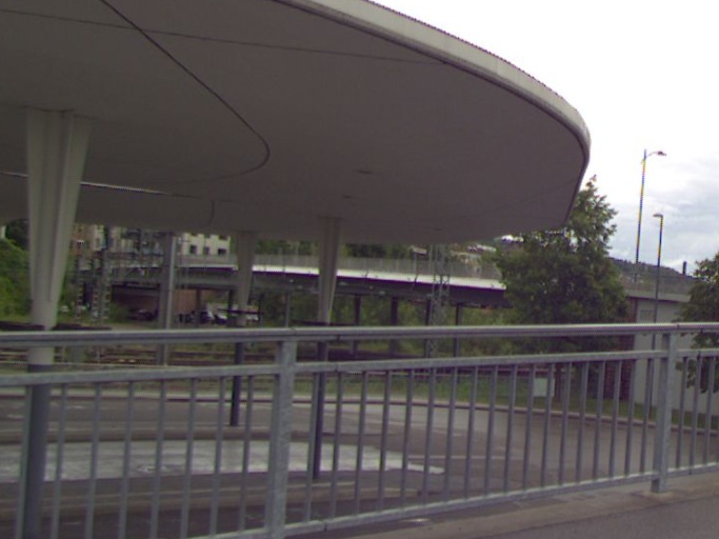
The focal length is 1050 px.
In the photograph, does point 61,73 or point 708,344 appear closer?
point 61,73

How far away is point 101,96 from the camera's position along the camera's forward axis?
13.2 meters

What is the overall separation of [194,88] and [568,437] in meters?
8.15

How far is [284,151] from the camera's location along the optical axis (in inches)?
652

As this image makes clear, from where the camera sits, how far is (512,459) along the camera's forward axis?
111 ft

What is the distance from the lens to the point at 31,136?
14332 millimetres

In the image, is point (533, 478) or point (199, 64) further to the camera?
point (533, 478)

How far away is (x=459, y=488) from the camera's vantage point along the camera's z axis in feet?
91.3

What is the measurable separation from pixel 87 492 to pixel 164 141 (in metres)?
10.7

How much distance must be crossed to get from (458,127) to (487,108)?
908mm

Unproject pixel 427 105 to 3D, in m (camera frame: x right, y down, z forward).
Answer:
(0.92, -2.05, 13.71)

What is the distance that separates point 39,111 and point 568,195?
43.5ft

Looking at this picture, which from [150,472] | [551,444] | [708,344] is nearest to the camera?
[551,444]

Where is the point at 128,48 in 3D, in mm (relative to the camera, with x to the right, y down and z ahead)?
(-2319, -2198, 11539)

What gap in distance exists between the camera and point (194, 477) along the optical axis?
2722 centimetres

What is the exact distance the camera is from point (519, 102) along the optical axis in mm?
14044

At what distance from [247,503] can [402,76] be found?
14.5 m

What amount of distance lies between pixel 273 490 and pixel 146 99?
14.4 meters

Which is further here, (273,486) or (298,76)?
(273,486)

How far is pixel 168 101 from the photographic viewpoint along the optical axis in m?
13.2

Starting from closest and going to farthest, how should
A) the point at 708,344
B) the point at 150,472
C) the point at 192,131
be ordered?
the point at 192,131 < the point at 150,472 < the point at 708,344

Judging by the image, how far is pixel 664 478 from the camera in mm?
31741

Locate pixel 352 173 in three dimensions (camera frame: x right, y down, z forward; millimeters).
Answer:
(-72, -1608, 18457)
